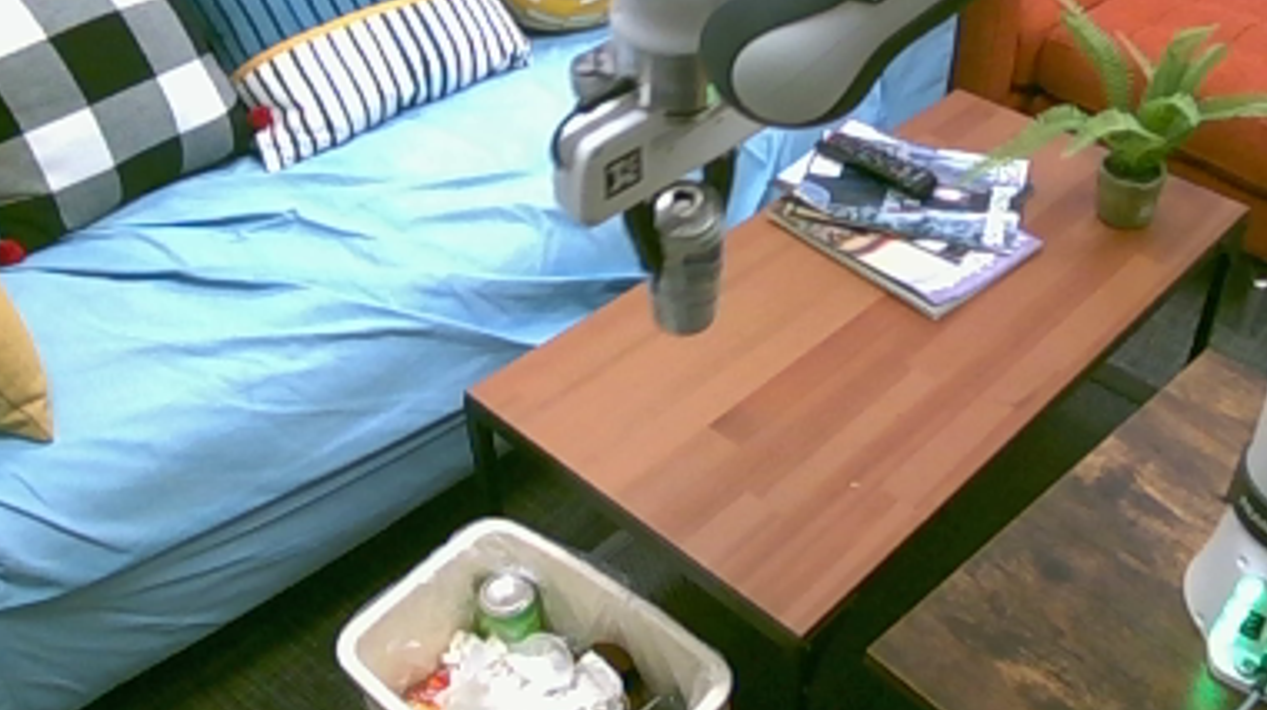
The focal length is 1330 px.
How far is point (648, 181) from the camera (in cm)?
94.4
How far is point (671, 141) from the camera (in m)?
0.938
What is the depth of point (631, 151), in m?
0.918
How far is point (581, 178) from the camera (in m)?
0.904
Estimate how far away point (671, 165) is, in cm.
95.2
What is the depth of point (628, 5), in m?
0.868
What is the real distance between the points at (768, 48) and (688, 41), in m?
0.129
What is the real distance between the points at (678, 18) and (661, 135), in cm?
10.5
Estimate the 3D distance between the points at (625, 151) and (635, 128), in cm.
2.0
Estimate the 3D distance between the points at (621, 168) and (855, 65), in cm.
22.7
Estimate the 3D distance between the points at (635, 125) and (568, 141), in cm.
4.7
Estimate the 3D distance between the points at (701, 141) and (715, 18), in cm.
20.9
